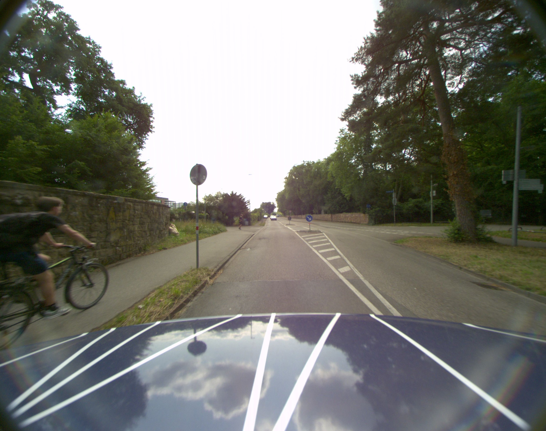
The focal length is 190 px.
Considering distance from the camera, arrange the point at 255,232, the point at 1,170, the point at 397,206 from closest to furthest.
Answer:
the point at 1,170 → the point at 255,232 → the point at 397,206

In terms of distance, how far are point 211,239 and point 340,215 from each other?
28640mm

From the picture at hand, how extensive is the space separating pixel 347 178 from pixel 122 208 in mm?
36587

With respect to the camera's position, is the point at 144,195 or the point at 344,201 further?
the point at 344,201

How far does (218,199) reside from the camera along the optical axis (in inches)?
1106

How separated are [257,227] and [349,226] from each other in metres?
13.3

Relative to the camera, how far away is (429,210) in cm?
2373

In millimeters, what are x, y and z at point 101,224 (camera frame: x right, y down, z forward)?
(-4724, 172, 5243)

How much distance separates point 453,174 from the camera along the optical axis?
401 inches

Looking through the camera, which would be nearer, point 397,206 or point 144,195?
point 144,195

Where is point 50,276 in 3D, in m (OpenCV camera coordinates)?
(-3.04, 0.80, 2.60)

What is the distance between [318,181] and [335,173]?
601 inches

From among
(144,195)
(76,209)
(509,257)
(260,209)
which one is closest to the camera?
(76,209)

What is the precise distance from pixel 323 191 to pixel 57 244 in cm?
4434

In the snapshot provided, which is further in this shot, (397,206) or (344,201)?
(344,201)

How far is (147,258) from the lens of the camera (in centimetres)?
695

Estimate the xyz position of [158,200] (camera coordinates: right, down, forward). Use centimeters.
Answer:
(-1076, -160, 1783)

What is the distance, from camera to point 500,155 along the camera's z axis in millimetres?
25373

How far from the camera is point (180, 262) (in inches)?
258

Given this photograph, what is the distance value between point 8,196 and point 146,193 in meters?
12.2

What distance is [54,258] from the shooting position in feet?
9.12

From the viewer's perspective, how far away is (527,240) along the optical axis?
37.5 ft

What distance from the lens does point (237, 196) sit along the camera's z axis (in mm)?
27507
